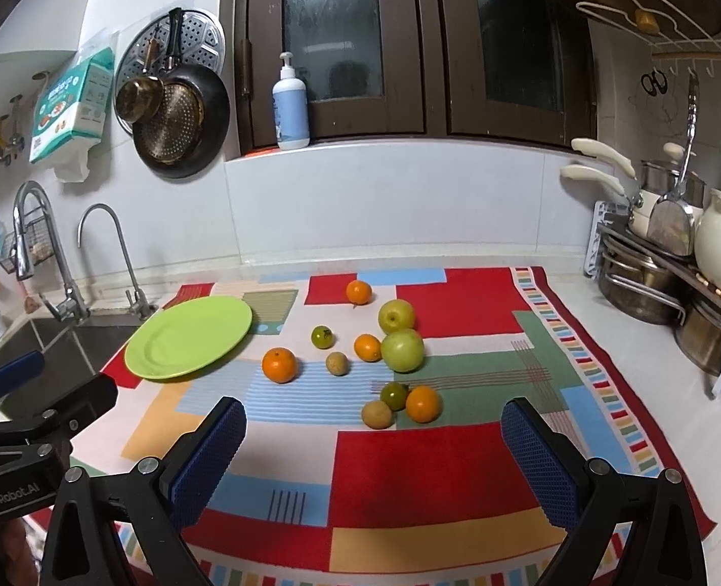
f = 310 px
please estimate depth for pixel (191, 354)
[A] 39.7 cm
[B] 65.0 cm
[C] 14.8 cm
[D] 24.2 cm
A
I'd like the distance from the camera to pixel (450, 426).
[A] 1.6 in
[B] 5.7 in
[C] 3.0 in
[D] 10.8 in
D
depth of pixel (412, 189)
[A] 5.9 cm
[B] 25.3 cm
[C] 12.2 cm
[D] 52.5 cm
D
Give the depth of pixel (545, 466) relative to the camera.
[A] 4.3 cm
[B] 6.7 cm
B
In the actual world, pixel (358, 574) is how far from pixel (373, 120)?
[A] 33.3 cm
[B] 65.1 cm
B
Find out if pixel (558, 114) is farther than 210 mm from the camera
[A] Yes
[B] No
A
